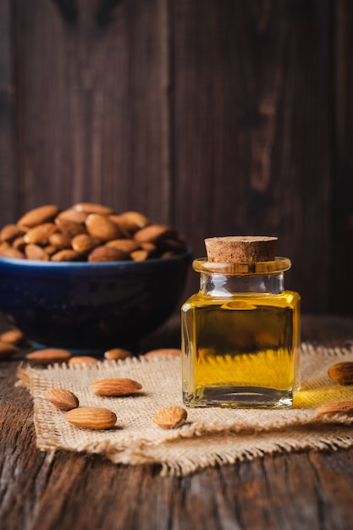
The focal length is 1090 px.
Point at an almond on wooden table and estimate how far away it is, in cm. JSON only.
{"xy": [91, 417], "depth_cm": 46.5}
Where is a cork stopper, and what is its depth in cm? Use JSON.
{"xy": [240, 249], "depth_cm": 49.0}
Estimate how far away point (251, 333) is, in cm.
48.7
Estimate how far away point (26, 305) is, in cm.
60.6
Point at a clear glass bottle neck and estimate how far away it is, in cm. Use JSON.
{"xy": [240, 284], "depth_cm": 49.3}
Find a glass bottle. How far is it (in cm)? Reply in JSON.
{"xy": [240, 336], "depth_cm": 48.7}
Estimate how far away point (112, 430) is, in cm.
46.4
